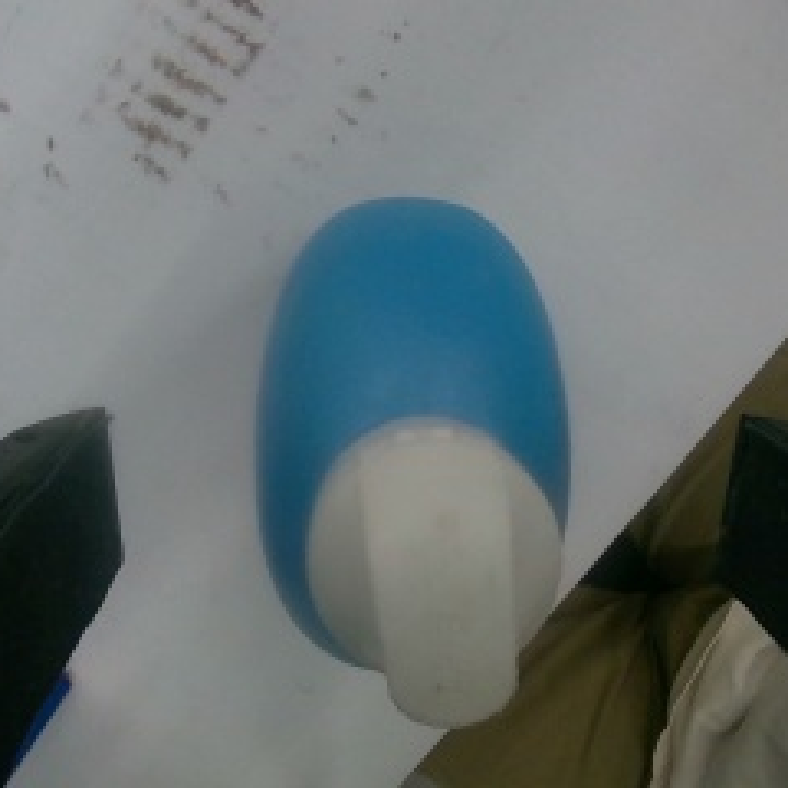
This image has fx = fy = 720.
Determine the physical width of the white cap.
32 mm.

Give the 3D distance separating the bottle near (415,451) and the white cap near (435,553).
15 mm.

